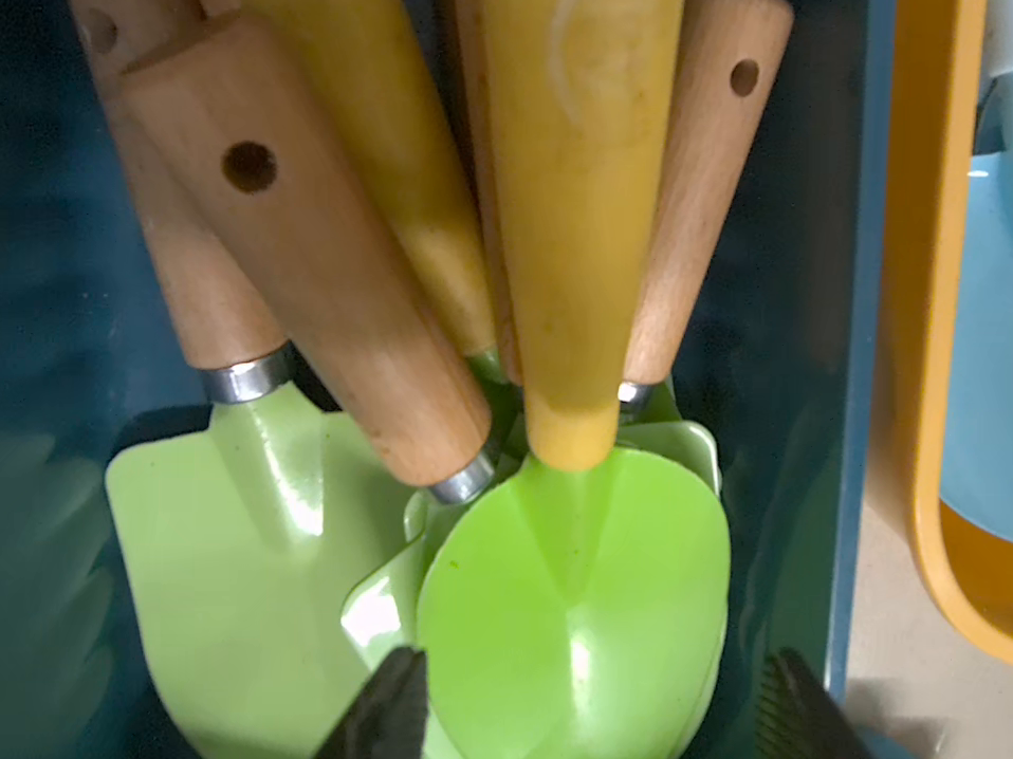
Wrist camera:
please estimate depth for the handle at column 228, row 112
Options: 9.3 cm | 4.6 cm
9.3 cm

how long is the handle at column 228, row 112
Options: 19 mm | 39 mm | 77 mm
77 mm

